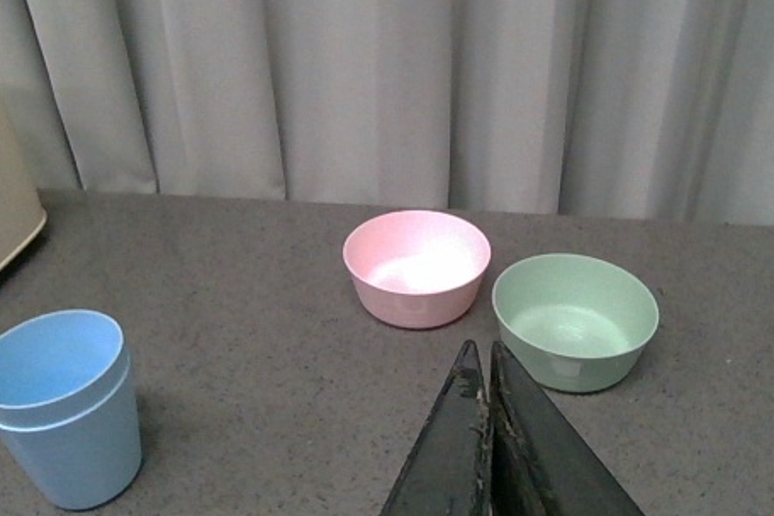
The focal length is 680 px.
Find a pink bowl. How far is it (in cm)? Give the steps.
Location: (415, 262)
Edges: (348, 269), (482, 269)
Apparent size = 482 − 348 = 134 px
Physical size ≈ 11.1 cm
Depth = focal length × physical size / apparent size = 680 × 11.1 / 134 = 56.3 cm
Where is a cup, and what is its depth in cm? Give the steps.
Location: (63, 372)
Edges: (26, 321), (113, 496)
Apparent size = √((113 − 26)² + (496 − 321)²) = 195 px
Physical size ≈ 11.4 cm
Depth = focal length × physical size / apparent size = 680 × 11.4 / 195 = 39.8 cm
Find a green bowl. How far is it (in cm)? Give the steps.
Location: (576, 316)
Edges: (499, 322), (657, 322)
Apparent size = 657 − 499 = 158 px
Physical size ≈ 11.5 cm
Depth = focal length × physical size / apparent size = 680 × 11.5 / 158 = 49.5 cm
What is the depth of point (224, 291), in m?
0.579
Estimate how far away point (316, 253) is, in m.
0.629
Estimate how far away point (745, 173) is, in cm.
67.8
